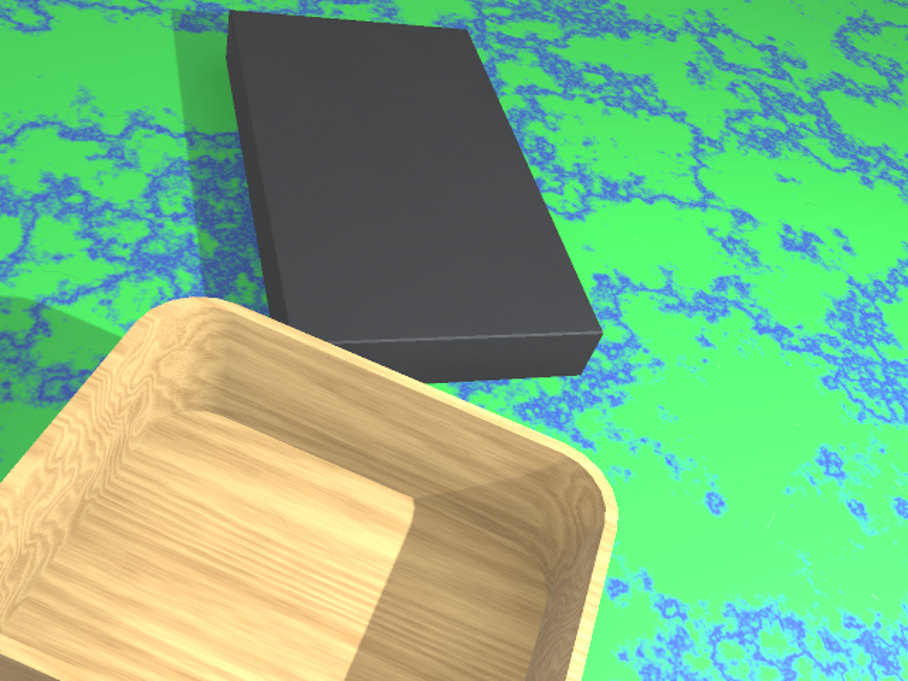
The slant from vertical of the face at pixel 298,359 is 0°.
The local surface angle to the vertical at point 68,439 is 0°.
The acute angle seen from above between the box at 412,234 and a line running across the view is 75°.
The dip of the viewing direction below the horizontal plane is 47°.
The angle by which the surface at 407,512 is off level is 0°.
